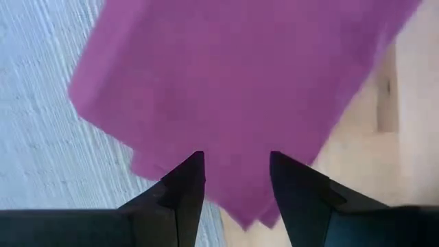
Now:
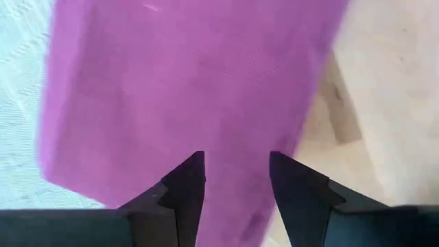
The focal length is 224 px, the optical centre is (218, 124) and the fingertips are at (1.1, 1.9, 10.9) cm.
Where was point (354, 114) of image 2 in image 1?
[397, 108]
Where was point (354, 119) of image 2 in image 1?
[397, 112]
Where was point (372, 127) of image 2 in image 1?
[409, 122]
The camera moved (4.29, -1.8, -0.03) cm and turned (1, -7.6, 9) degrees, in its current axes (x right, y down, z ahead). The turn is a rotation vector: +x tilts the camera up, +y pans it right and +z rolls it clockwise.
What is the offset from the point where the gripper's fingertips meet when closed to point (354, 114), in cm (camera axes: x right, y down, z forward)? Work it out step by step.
Same point in image 1: (397, 108)
Lens distortion: small
Without the rotation = (397, 108) rotated by (-1, 7.6, -9) degrees = (446, 76)
Shift in x = 446 - 354 = 92 px
Pixels from centre = 446 - 218 = 228 px
Depth = (focal length · move right - pixels from centre · move ahead) / shift = (224 · 4.29 - 228 · (-0.03)) / 92 = (960.96 - (-6.84)) / 92 = 967.8 / 92 = 10.5 cm
Right of the camera = (x - centre x) · depth / focal length = (354 - 218) · 10.5 / 224 = 6.4 cm
Down from the camera = (y - centre y) · depth / focal length = (114 - 124) · 10.5 / 224 = -0.5 cm
Offset = (right, down, depth) - fingertips = (6.4, -0.5, 10.5) - (1.1, 1.9, 10.9) = (5.3, -2.4, -0.4) cm
Between the fingers? no
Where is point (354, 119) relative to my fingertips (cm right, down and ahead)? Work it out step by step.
Same point in image 1: (397, 112)
Lens distortion: small
Without the rotation = (397, 112) rotated by (-1, 7.6, -9) degrees = (447, 81)
Shift in x = 447 - 354 = 93 px
Pixels from centre = 447 - 218 = 229 px
Depth = (focal length · move right - pixels from centre · move ahead) / shift = (224 · 4.29 - 229 · (-0.03)) / 93 = (960.96 - (-6.87)) / 93 = 967.83 / 93 = 10.4 cm
Right of the camera = (x - centre x) · depth / focal length = (354 - 218) · 10.4 / 224 = 6.3 cm
Down from the camera = (y - centre y) · depth / focal length = (119 - 124) · 10.4 / 224 = -0.2 cm
Offset = (right, down, depth) - fingertips = (6.3, -0.2, 10.4) - (1.1, 1.9, 10.9) = (5.2, -2.1, -0.5) cm
Between the fingers? no
